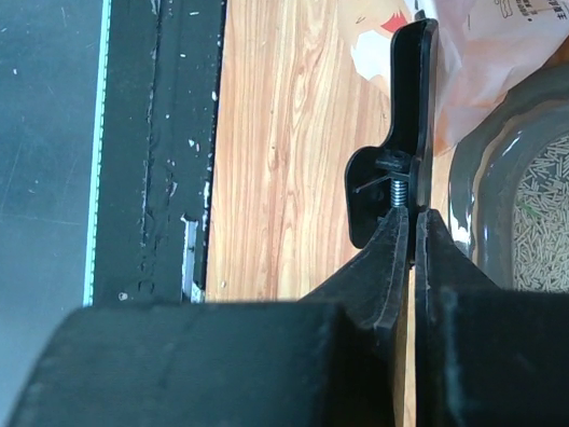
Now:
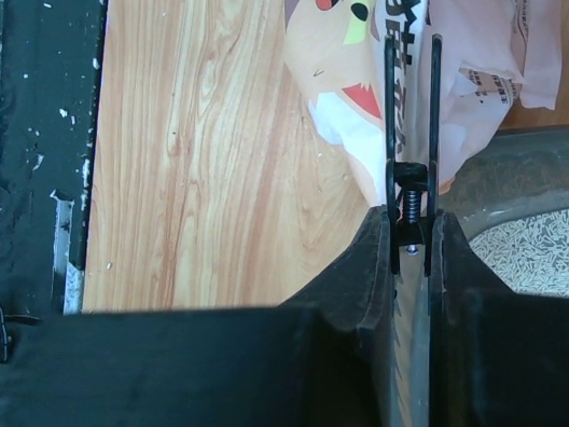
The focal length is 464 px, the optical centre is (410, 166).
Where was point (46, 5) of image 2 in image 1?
[182, 56]
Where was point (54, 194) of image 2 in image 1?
[183, 217]
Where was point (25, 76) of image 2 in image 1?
[167, 116]
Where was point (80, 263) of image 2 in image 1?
[201, 283]
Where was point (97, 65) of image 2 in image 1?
[215, 97]
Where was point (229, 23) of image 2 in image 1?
[314, 38]
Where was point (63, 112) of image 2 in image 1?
[191, 142]
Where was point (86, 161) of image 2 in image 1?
[207, 183]
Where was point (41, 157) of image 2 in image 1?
[175, 185]
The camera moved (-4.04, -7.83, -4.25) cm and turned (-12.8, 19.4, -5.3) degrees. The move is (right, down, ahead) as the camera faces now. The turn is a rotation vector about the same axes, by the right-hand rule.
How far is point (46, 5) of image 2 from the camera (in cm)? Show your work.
In image 1: (182, 56)
Lens distortion: small
Corrected for the turn = (182, 56) rotated by (12.8, -19.4, 5.3) degrees = (-84, -156)
Shift in y = -156 - 5 = -161 px
Pixels from centre = -156 - 166 = -322 px
Depth = (focal length * move down - pixels from centre * move ahead) / shift = (464 * (-7.83) - (-322) * (-4.25)) / (-161) = (-3633.12 - 1368.5) / (-161) = -5001.62 / (-161) = 31.1 cm
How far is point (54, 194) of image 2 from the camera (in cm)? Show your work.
In image 1: (183, 217)
Lens distortion: small
Corrected for the turn = (183, 217) rotated by (12.8, -19.4, 5.3) degrees = (-64, 75)
Shift in y = 75 - 194 = -119 px
Pixels from centre = 75 - 166 = -91 px
Depth = (focal length * move down - pixels from centre * move ahead) / shift = (464 * (-7.83) - (-91) * (-4.25)) / (-119) = (-3633.12 - 386.75) / (-119) = -4019.87 / (-119) = 33.8 cm
